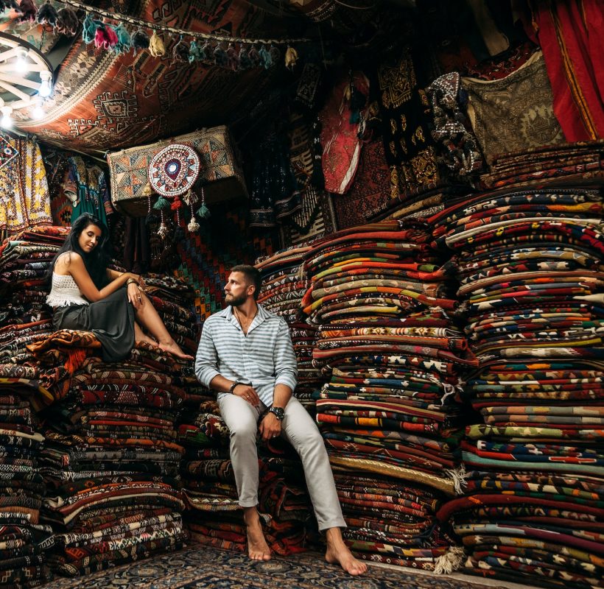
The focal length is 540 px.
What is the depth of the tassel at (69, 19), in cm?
282.6
